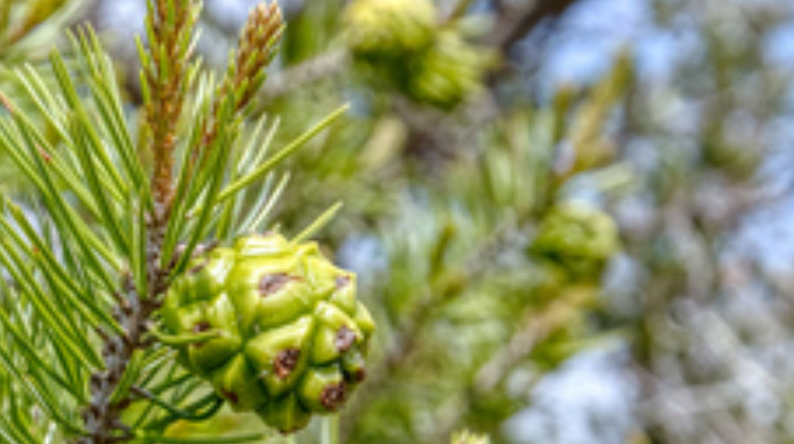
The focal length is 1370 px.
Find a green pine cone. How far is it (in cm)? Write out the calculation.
Position in the image: (271, 326)
Edge pixels: (183, 274), (358, 382)
Size in the image = √((358 - 183)² + (382 - 274)²) = 206 px
Physical size ≈ 3.5 cm
Depth = focal length × physical size / size in the image = 1370 × 3.5 / 206 = 23.3 cm
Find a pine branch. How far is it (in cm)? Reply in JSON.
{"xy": [159, 176], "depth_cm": 23.0}
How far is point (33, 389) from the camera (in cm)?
25.5
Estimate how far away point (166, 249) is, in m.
0.23
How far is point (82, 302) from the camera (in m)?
0.24
